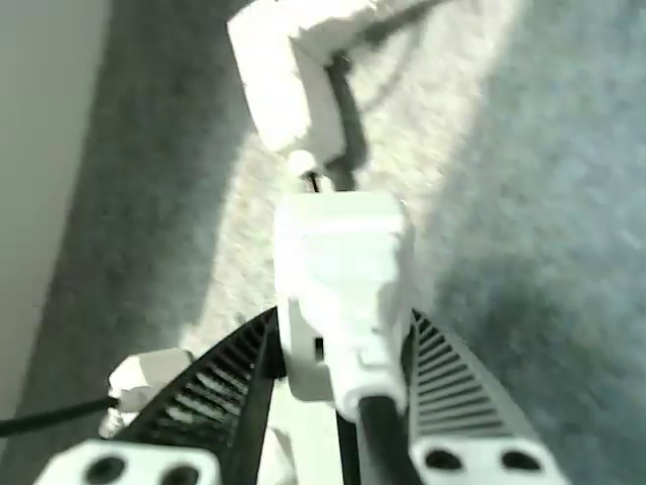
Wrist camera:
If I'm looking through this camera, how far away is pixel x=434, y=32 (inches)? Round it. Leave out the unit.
5
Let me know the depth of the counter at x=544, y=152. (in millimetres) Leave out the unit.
125
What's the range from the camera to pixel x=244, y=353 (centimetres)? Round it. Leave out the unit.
10
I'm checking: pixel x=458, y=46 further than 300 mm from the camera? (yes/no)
No
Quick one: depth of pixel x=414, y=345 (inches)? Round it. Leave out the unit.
4
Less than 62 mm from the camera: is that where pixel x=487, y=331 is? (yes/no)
No
